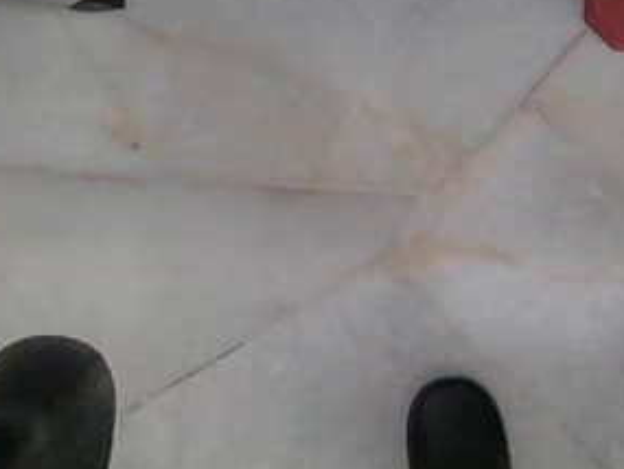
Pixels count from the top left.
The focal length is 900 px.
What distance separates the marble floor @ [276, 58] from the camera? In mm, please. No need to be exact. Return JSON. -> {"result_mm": 644}
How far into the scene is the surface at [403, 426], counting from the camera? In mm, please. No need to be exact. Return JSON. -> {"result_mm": 622}
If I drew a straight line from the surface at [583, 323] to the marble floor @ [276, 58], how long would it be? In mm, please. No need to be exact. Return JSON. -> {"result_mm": 287}
